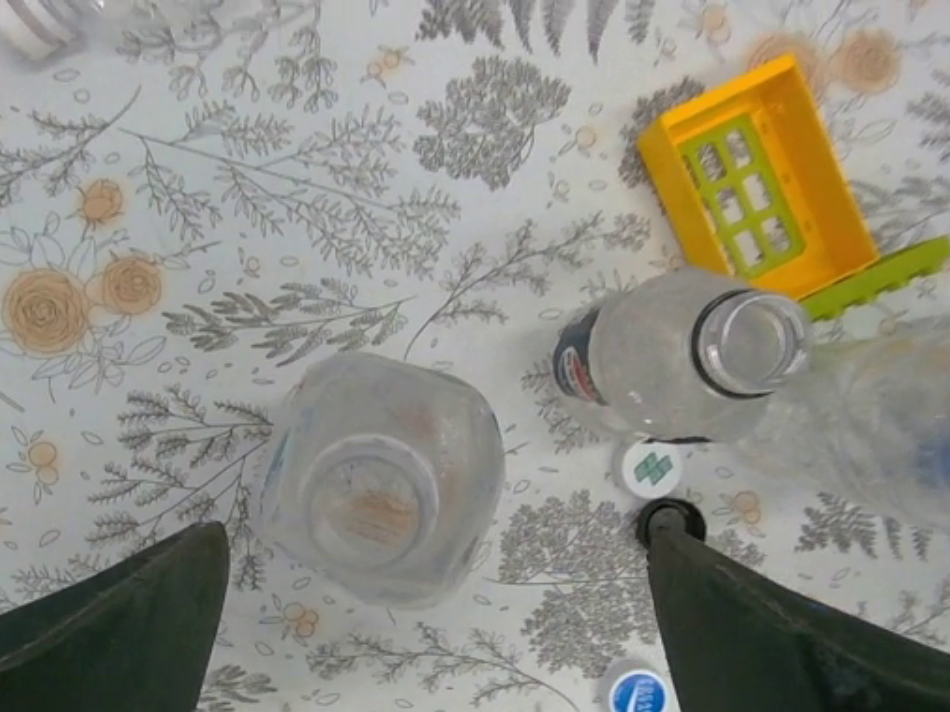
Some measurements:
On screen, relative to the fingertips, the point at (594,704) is lower.
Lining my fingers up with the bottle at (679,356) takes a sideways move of 7 cm right.
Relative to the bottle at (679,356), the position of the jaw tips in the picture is lower.
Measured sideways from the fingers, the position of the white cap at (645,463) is 9 cm right.
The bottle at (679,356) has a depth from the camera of 21 cm.
